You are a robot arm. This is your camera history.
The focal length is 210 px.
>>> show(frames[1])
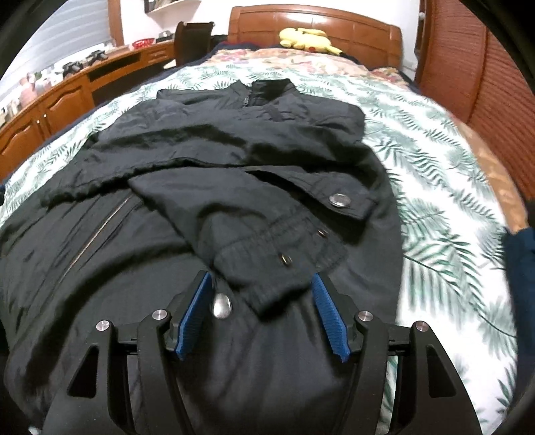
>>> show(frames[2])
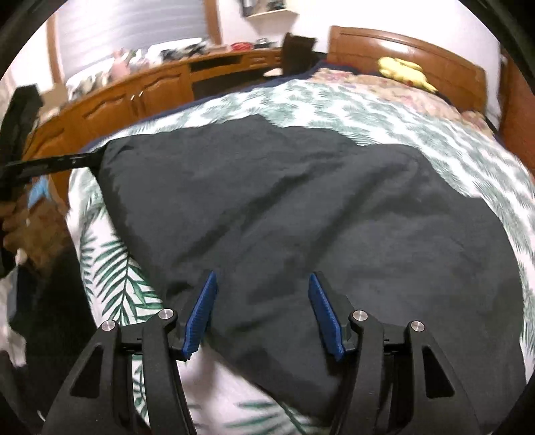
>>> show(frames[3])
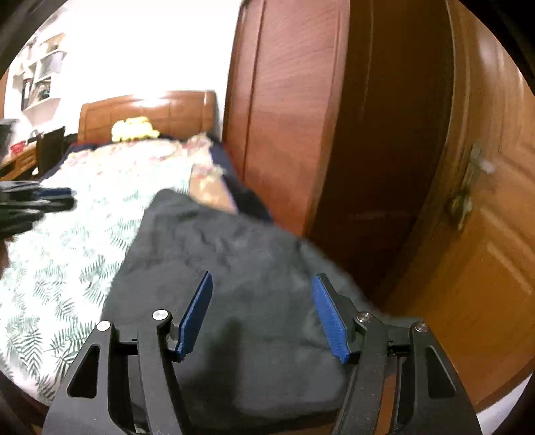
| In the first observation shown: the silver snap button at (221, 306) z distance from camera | 112 mm |
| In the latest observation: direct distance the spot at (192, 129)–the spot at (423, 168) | 1844 mm |
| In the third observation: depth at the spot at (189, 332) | 69 mm |
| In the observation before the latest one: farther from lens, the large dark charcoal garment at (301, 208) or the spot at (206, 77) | The spot at (206, 77) |
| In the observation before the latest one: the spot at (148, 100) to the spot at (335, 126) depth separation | 477 mm |
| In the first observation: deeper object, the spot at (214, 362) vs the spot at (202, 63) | The spot at (202, 63) |
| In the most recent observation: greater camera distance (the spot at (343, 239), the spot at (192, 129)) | The spot at (192, 129) |
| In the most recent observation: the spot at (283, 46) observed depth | 530 mm |
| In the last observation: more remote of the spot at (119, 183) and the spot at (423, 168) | The spot at (119, 183) |
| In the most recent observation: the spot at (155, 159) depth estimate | 1158 mm |
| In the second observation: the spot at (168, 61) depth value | 943 mm |
